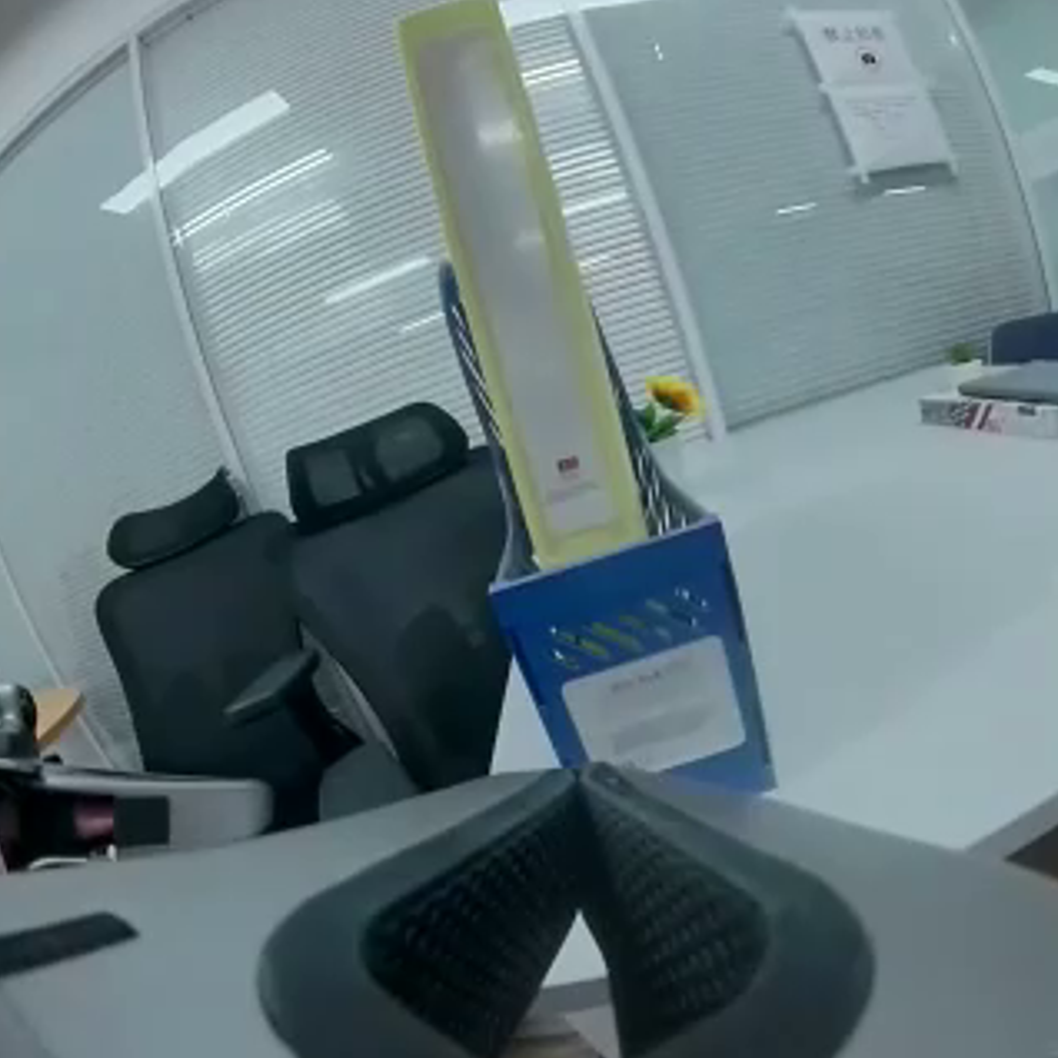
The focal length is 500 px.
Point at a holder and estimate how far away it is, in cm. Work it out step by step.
Pixel: (633, 660)
Endpoints: (533, 705), (749, 651)
Span in pixels = sqrt((749 - 533)**2 + (705 - 651)**2) = 223 px
True span ~ 8.1 cm
Depth = focal length * true span / span in pixels = 500 * 8.1 / 223 = 18.2 cm
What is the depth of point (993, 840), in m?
0.13
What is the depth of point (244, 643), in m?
0.87
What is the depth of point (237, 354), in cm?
97.6
